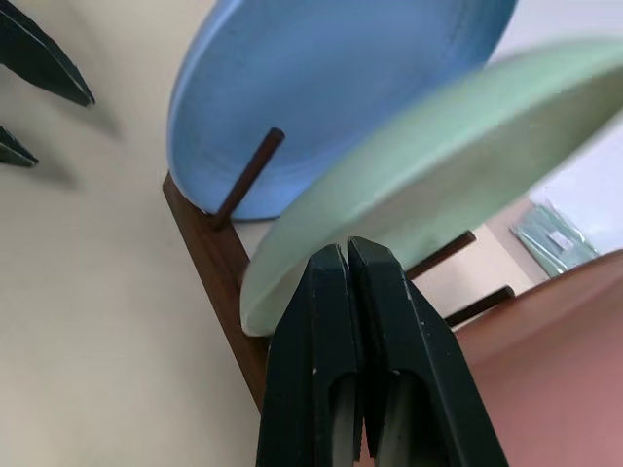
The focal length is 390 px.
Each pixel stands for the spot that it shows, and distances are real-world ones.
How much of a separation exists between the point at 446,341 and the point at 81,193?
0.22m

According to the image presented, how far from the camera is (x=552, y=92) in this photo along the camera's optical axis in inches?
3.81

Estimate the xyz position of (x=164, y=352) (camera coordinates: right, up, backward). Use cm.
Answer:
(-7.2, -6.1, -19.5)

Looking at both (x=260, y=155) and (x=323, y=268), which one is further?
(x=260, y=155)

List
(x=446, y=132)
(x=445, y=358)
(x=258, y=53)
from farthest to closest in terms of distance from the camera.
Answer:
(x=258, y=53), (x=446, y=132), (x=445, y=358)

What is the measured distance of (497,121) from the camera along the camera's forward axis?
9.5 centimetres

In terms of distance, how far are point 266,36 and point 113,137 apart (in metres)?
0.15

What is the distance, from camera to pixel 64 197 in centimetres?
21.0

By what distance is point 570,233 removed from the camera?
582 millimetres

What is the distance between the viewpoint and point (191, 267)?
0.747 feet

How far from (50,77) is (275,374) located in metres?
0.20

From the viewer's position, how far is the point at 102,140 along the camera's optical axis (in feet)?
0.80

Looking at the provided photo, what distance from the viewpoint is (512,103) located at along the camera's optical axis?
95mm

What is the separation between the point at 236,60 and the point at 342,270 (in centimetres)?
11.6

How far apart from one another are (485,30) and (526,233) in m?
0.40

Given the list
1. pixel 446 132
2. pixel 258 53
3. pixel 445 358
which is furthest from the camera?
pixel 258 53

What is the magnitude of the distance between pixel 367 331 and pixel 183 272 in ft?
0.58

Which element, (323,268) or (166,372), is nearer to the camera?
(323,268)

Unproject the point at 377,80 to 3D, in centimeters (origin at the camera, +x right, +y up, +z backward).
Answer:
(4.0, 8.7, -21.7)

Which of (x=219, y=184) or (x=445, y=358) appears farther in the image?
(x=219, y=184)

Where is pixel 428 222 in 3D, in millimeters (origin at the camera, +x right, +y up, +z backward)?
(67, 6, -209)

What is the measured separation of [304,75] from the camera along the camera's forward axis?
186mm

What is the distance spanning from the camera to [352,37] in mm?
183
